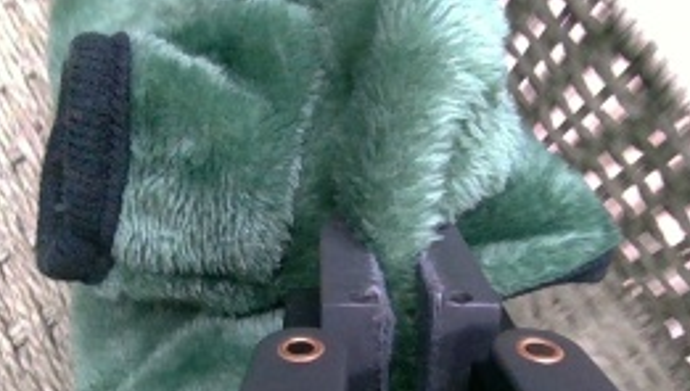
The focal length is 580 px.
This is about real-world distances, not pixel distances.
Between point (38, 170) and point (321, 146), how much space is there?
11.2cm

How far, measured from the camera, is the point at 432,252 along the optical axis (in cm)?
9.2

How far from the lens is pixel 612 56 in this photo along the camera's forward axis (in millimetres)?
147

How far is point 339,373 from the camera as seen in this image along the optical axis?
0.066 metres

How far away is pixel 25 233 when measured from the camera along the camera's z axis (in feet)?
0.544

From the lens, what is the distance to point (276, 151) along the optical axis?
0.103 meters

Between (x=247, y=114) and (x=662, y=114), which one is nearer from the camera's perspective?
(x=247, y=114)

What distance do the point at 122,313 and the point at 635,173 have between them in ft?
0.446

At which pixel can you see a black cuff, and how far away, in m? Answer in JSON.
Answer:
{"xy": [85, 154], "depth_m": 0.098}

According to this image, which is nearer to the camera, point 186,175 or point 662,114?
point 186,175

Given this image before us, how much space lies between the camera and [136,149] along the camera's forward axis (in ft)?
0.335

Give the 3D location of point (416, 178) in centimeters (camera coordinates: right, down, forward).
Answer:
(1.1, -0.3, 9.3)

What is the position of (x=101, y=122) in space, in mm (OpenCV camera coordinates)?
(-42, -13, 99)

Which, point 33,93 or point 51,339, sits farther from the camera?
point 33,93

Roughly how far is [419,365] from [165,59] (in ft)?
0.228

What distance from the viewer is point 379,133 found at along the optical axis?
95 mm

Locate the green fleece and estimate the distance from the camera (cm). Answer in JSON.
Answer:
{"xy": [302, 130], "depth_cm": 10.5}

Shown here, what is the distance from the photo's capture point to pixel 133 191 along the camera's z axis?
102 mm

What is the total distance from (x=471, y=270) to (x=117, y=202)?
0.202 feet
